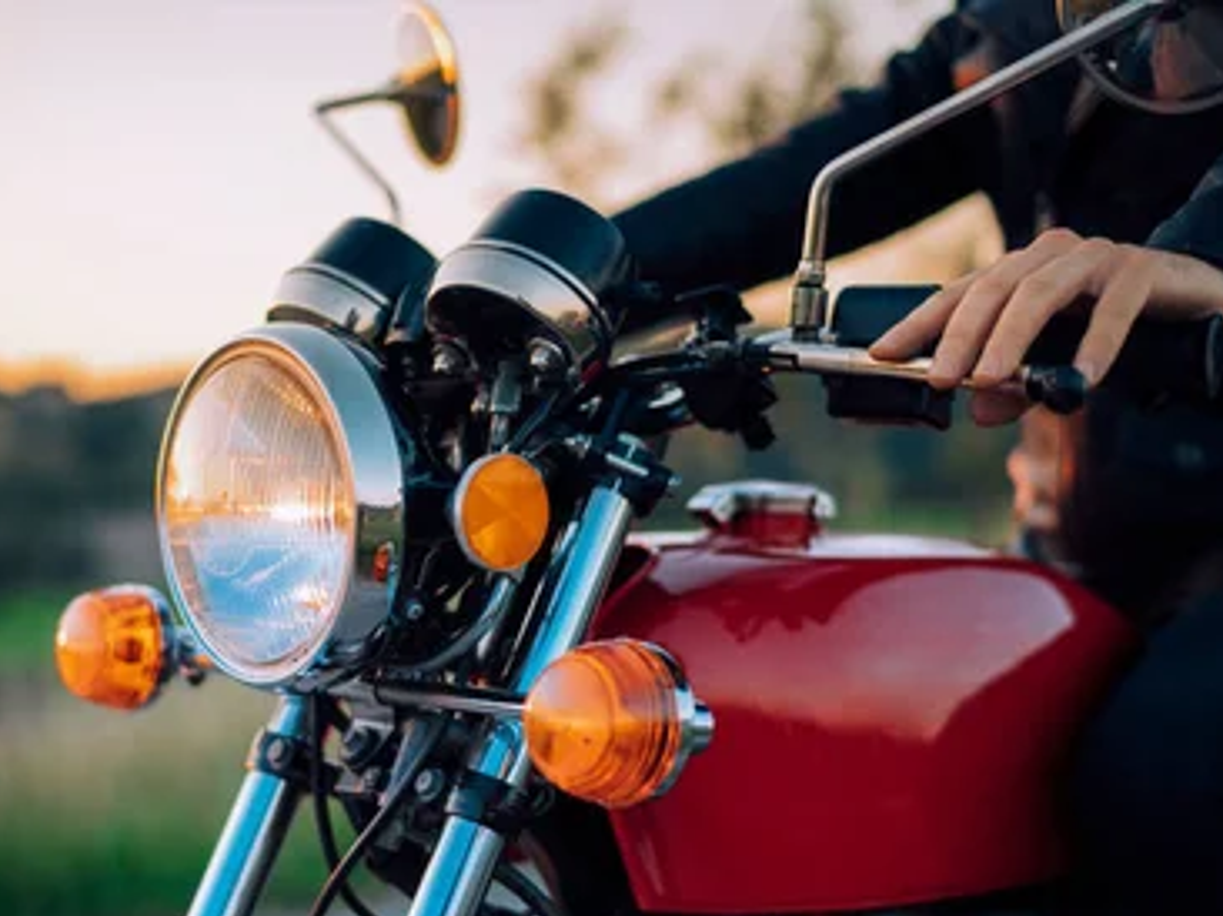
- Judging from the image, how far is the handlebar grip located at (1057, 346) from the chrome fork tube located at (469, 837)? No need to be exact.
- roughly 0.4 m
